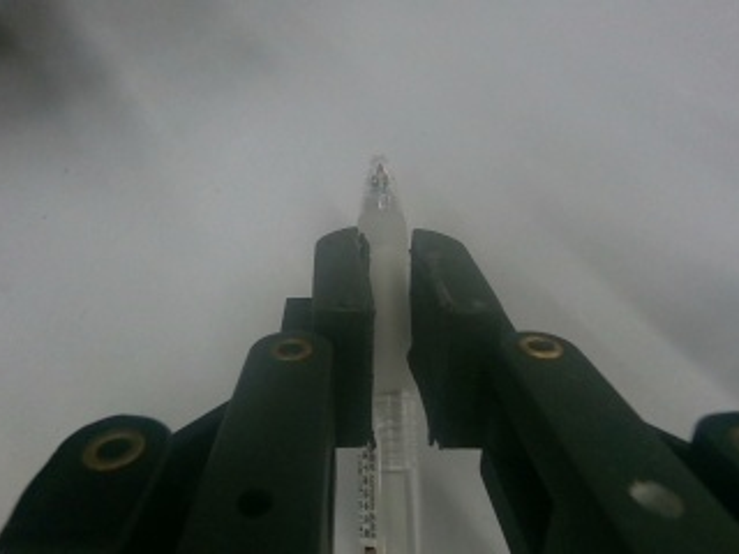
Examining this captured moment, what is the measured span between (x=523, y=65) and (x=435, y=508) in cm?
13.8

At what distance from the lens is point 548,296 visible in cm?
13.2

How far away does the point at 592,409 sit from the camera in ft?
0.20

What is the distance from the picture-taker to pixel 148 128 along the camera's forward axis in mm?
162

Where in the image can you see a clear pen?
(384,231)

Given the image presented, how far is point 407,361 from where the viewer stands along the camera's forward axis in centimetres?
9.4

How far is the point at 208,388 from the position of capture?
0.411 feet

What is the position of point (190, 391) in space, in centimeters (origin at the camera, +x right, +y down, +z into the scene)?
(-4.5, 2.9, 12.5)

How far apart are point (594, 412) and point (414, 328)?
0.125 feet

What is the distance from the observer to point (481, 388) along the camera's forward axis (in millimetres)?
79

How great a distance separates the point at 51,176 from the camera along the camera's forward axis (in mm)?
155

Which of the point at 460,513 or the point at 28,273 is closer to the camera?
the point at 460,513

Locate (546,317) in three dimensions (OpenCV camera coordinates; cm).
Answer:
(4.5, 1.0, 13.0)

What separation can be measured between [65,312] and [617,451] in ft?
0.45

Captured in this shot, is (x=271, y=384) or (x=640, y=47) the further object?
(x=640, y=47)

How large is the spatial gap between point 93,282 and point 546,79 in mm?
152

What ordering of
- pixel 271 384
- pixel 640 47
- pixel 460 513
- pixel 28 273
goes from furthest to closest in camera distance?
pixel 640 47 → pixel 28 273 → pixel 460 513 → pixel 271 384

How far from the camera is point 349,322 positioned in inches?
3.10
